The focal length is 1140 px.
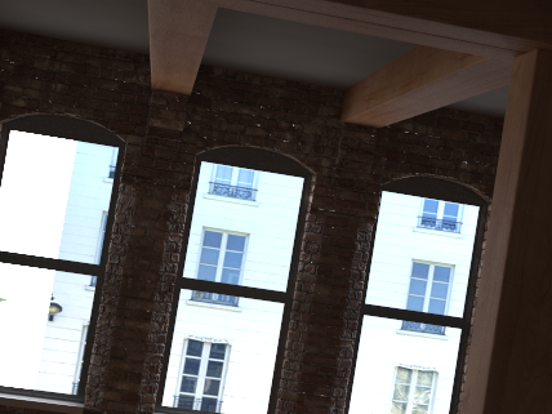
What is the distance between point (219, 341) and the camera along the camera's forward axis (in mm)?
9046

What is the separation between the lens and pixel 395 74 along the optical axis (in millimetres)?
6934

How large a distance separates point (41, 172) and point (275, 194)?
1.80m

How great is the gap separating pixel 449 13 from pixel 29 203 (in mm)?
5525

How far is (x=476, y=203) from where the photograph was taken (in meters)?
9.24

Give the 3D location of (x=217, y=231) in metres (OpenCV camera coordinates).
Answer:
(-0.46, 0.19, 9.06)

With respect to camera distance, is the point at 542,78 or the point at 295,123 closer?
the point at 542,78

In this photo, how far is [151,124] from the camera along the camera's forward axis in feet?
28.2

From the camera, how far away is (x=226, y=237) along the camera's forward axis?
9075mm

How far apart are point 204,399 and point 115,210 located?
1.62 m

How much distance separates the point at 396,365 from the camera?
919 centimetres

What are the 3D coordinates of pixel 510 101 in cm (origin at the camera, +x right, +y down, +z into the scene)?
(92, -42, 444)

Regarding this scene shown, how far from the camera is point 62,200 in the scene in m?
8.95

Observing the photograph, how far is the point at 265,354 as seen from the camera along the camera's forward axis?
9082 mm

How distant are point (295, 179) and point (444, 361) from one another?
1905mm

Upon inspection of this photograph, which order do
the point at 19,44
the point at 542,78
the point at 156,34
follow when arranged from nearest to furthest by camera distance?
the point at 542,78, the point at 156,34, the point at 19,44

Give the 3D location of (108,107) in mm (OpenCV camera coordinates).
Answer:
(-1255, -753, 8737)

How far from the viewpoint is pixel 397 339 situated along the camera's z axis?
9.19 meters

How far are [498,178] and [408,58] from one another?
7.54 ft

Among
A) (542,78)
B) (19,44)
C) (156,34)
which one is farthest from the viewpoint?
(19,44)

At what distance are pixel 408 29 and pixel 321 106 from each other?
183 inches

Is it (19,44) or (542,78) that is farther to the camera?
(19,44)

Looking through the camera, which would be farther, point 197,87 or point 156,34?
point 197,87
